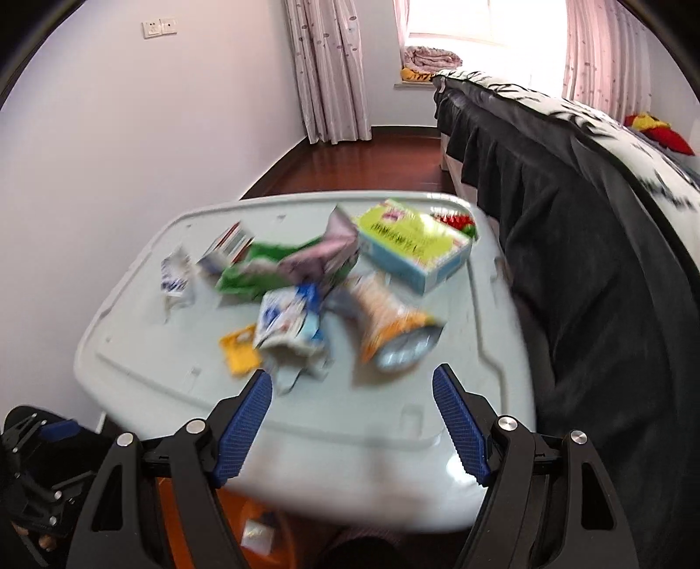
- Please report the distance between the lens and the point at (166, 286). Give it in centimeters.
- 31 cm
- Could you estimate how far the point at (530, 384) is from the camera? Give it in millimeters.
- 194 mm
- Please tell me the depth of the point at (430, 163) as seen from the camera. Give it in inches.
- 55 in
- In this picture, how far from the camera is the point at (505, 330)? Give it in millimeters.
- 235 mm
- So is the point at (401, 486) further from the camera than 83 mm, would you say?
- yes
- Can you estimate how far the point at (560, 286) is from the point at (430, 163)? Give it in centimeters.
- 146 cm
